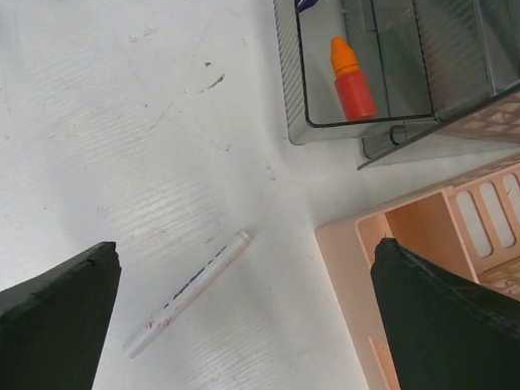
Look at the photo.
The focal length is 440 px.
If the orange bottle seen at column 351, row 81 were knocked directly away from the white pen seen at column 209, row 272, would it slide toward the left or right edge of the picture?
Right
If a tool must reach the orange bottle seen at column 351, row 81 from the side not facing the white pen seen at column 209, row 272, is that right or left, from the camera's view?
Right
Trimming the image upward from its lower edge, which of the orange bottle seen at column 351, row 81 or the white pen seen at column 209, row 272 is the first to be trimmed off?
The white pen
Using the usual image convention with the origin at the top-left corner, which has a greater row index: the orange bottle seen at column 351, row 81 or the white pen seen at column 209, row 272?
The white pen
